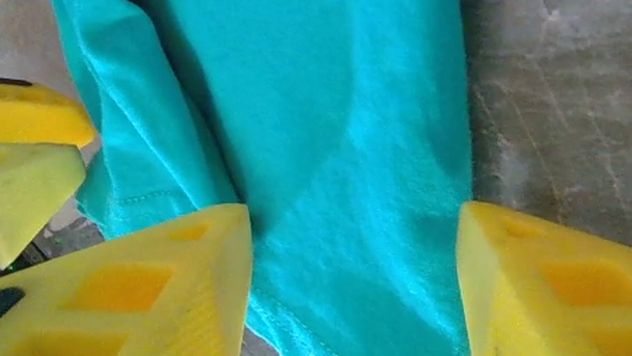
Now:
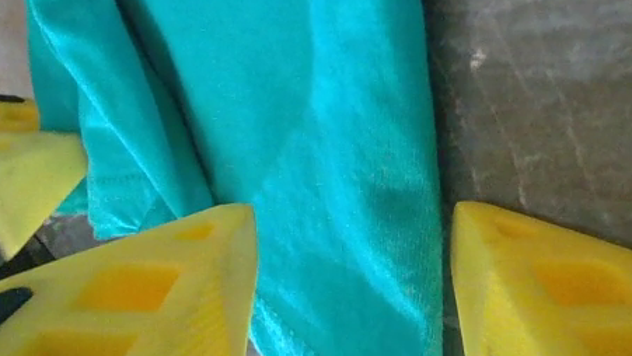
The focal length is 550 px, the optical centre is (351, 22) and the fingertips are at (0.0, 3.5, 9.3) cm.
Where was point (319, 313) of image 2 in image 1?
[350, 326]
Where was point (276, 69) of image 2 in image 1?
[315, 99]
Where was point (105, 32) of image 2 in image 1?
[148, 60]
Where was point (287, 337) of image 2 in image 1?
[318, 347]
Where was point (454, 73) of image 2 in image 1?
[497, 110]
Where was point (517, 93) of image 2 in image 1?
[559, 130]
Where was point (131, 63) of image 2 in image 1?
[172, 90]
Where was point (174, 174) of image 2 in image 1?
[212, 193]
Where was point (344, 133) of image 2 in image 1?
[383, 163]
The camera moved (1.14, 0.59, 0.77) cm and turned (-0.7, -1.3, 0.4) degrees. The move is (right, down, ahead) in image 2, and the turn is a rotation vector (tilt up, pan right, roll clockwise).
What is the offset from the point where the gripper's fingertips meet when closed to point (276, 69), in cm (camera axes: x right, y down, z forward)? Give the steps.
Match in image 1: (315, 99)
Lens distortion: small
Corrected for the turn = (315, 99) rotated by (0.7, 1.3, -0.4) degrees = (328, 92)
Parallax in x = 328 − 276 = 52 px
Pixels from centre = 328 − 351 = -23 px
Depth = (focal length × move right − pixels from centre × move ahead) / parallax = (550 × 1.14 − (-23) × 0.77) / 52 = (627 − (-17.71)) / 52 = 644.71 / 52 = 12.4 cm
Right of the camera = (x − centre x) × depth / focal length = (276 − 351) × 12.4 / 550 = -1.7 cm
Down from the camera = (y − centre y) × depth / focal length = (69 − 22) × 12.4 / 550 = 1.1 cm
Offset = (right, down, depth) − fingertips = (-1.7, 1.1, 12.4) − (0.0, 3.5, 9.3) = (-1.7, -2.4, 3.1) cm
If I closed now, would that point be between the fingertips? no
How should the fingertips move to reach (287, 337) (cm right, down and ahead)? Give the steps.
Match in image 1: (318, 347)
Lens distortion: small
Corrected for the turn = (318, 347) rotated by (0.7, 1.3, -0.4) degrees = (333, 338)
Parallax in x = 333 − 287 = 46 px
Pixels from centre = 333 − 351 = -18 px
Depth = (focal length × move right − pixels from centre × move ahead) / parallax = (550 × 1.14 − (-18) × 0.77) / 46 = (627 − (-13.86)) / 46 = 640.86 / 46 = 13.9 cm
Right of the camera = (x − centre x) × depth / focal length = (287 − 351) × 13.9 / 550 = -1.6 cm
Down from the camera = (y − centre y) × depth / focal length = (337 − 22) × 13.9 / 550 = 8.0 cm
Offset = (right, down, depth) − fingertips = (-1.6, 8.0, 13.9) − (0.0, 3.5, 9.3) = (-1.6, 4.5, 4.6) cm
If I closed now, would that point be between the fingertips? no
